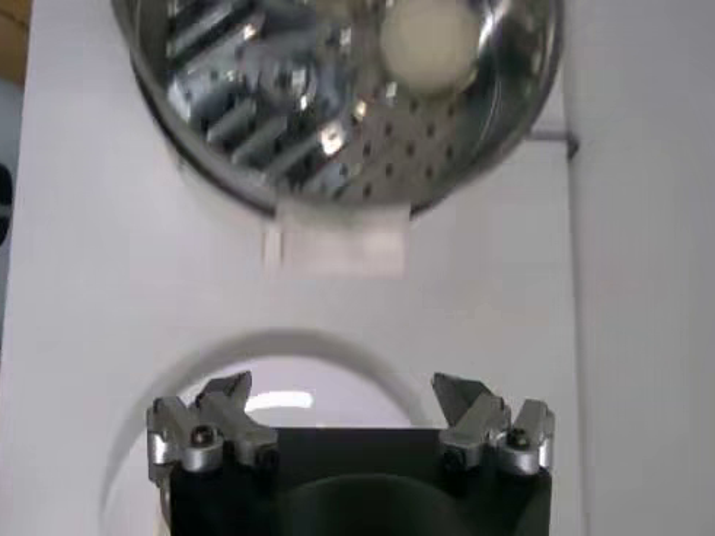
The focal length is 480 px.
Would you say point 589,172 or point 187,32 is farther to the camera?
point 589,172

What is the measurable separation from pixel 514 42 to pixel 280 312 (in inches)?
12.14

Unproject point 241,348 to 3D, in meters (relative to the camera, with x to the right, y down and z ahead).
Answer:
(-0.116, 0.080, 0.463)

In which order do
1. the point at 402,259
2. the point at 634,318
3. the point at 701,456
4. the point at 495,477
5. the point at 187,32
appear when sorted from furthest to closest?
the point at 634,318 → the point at 701,456 → the point at 187,32 → the point at 402,259 → the point at 495,477

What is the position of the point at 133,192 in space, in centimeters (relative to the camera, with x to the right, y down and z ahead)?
(-22.1, -7.4, 45.3)

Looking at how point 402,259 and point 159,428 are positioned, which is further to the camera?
point 402,259

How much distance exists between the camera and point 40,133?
43.7 cm

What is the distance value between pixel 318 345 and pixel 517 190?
0.947 feet

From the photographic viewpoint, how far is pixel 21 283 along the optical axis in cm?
41.8

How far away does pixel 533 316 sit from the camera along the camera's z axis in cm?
54.7

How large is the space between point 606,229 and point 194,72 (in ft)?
1.428

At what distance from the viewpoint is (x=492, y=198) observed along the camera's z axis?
550 mm

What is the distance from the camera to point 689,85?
0.445 m

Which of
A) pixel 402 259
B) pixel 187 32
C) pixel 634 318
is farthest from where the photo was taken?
pixel 634 318

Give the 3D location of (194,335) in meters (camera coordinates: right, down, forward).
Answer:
(-0.159, 0.066, 0.453)

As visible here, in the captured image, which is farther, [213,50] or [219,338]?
[219,338]

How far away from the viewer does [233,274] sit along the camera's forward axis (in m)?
0.469

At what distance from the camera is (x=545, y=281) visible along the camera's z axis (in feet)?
1.819

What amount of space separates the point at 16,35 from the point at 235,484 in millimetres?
1430

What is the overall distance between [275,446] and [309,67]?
296mm

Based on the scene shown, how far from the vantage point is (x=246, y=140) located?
34.0cm

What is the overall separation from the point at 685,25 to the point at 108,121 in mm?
552

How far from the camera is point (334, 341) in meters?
0.488
